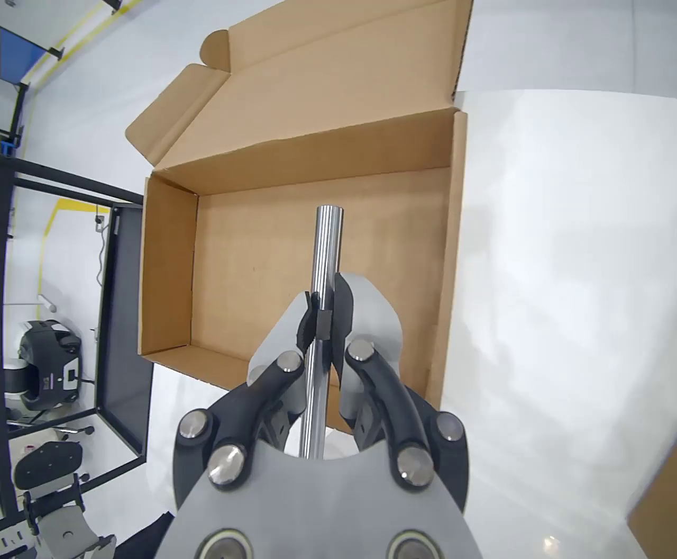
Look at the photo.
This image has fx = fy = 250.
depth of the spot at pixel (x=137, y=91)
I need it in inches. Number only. 50.9
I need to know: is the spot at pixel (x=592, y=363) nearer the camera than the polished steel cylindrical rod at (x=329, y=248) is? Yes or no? no
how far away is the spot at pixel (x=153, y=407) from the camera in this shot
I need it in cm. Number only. 37.5
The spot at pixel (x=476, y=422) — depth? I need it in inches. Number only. 7.9
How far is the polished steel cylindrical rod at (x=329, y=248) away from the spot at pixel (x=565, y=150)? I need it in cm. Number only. 20.2
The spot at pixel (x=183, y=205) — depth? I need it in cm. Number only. 30.8
